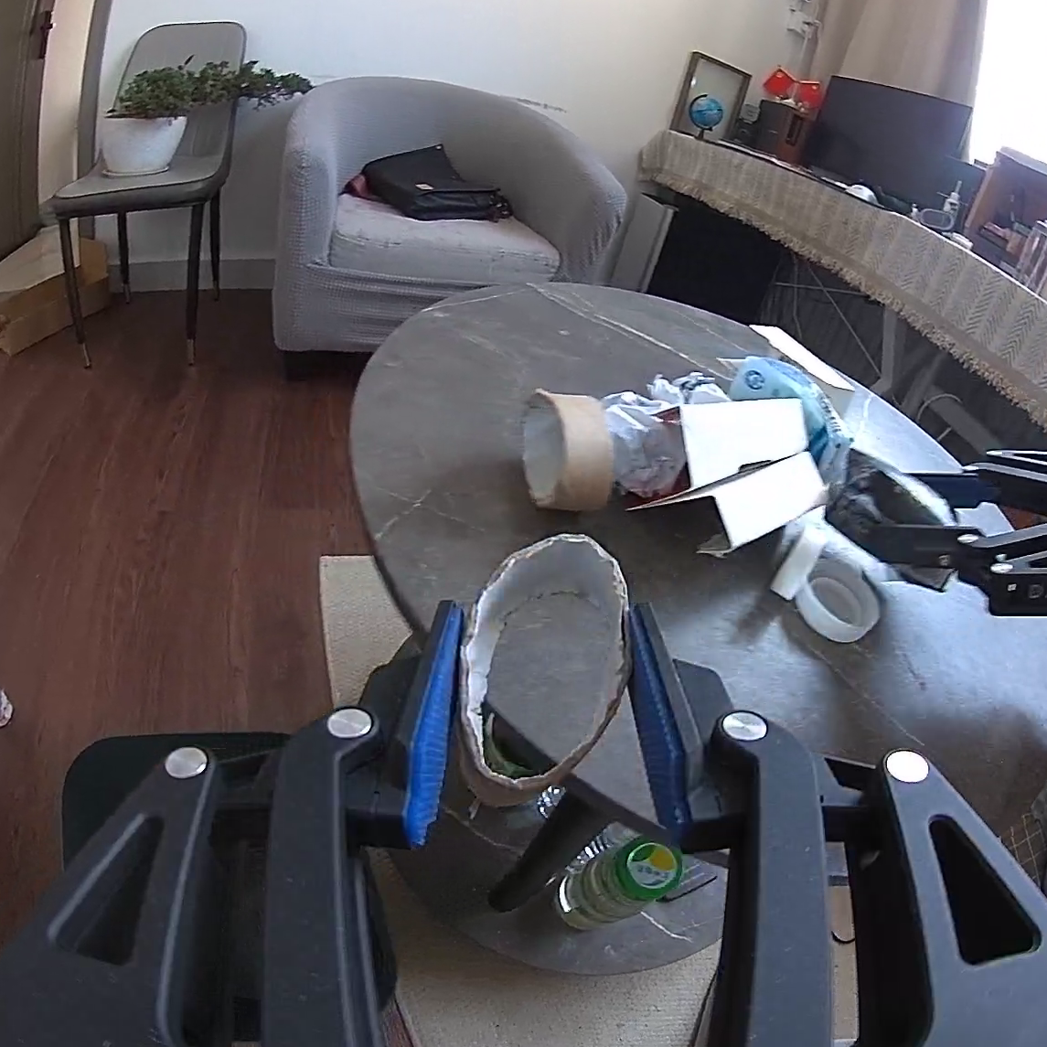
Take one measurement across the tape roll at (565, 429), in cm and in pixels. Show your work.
Physical span ≈ 4.3 cm
Edge pixels: (568, 395), (568, 509)
Apparent span = 509 - 395 = 114 px
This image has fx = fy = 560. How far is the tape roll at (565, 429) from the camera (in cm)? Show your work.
Depth = focal length · physical span / apparent span = 560 · 4.3 / 114 = 21.1 cm
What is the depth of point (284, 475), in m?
0.936
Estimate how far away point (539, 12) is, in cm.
120.7
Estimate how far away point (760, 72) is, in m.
1.464
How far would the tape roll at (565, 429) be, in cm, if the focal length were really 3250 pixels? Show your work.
Depth = focal length · physical span / apparent span = 3250 · 4.3 / 114 = 122.6 cm
